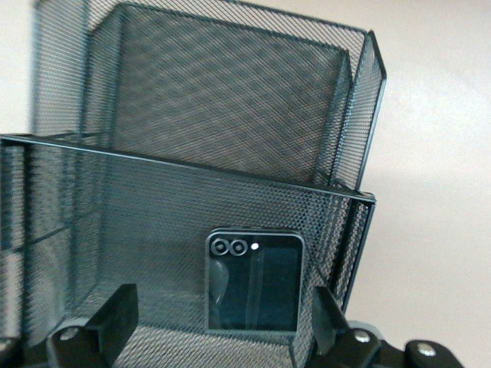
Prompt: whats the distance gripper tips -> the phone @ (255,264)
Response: 5.8 cm

